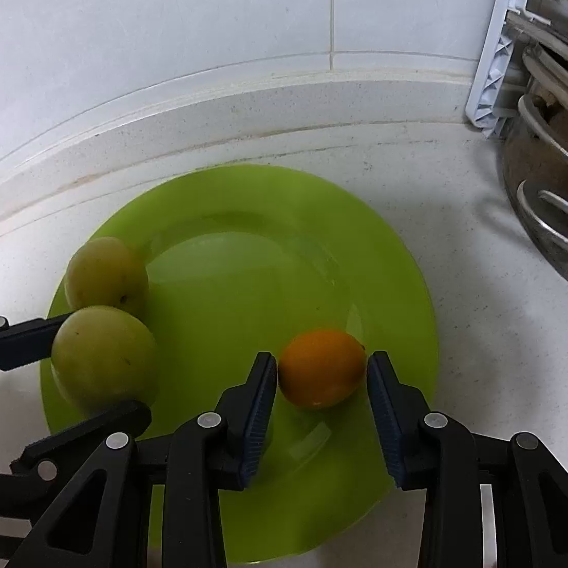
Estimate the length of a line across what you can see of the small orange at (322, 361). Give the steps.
Real size ≈ 3.3 cm
Edge pixels: (320, 328), (325, 408)
Size in the image = √((325 − 320)² + (408 − 328)²) = 80 px
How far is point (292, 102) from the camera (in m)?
0.223
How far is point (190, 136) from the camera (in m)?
0.229
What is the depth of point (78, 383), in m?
0.085
